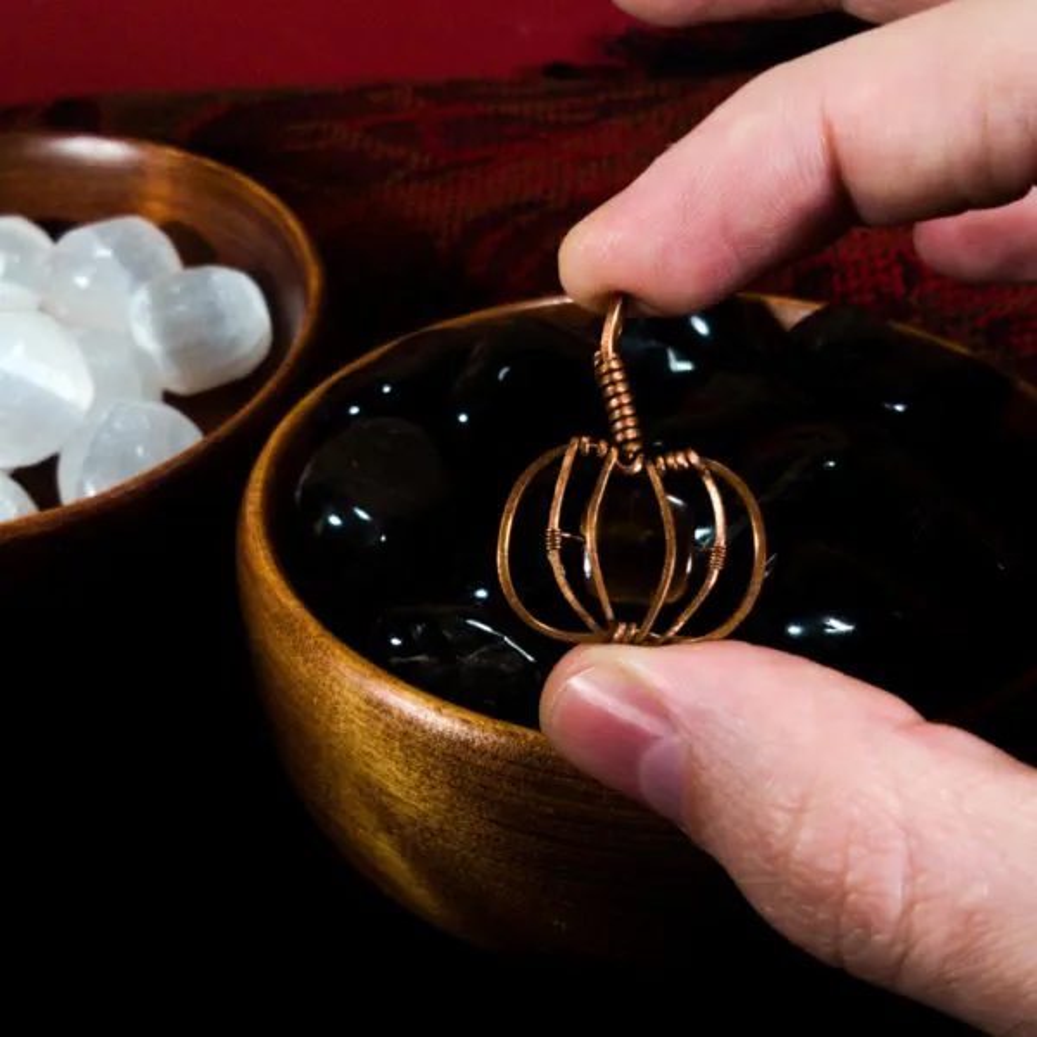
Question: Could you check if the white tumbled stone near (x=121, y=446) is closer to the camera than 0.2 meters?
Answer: No.

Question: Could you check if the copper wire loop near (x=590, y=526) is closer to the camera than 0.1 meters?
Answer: No.

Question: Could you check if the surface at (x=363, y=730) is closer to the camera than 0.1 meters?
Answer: No.

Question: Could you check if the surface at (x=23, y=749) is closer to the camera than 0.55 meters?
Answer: Yes.

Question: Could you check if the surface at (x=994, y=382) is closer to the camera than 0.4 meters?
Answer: Yes.

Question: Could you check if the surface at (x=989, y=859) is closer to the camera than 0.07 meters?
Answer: No.

